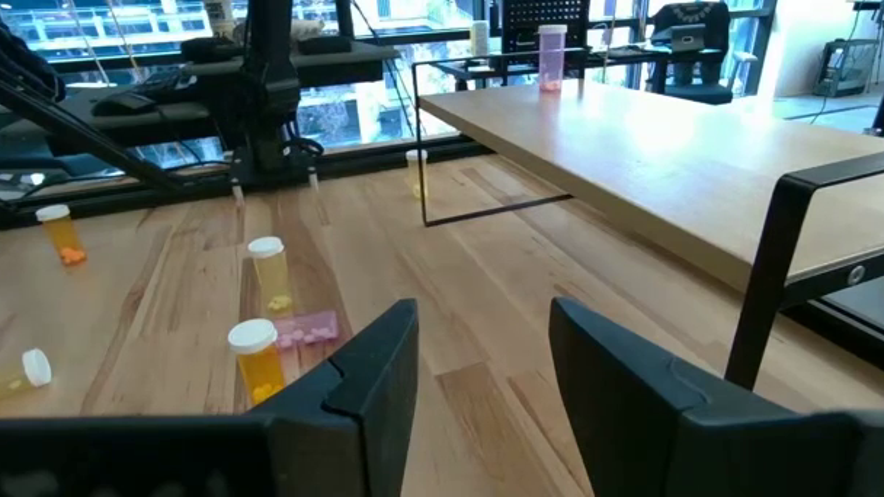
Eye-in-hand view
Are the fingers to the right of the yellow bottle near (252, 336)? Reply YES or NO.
YES.

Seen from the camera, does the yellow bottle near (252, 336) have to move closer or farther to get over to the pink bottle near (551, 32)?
farther

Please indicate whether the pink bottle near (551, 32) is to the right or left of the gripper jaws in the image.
right

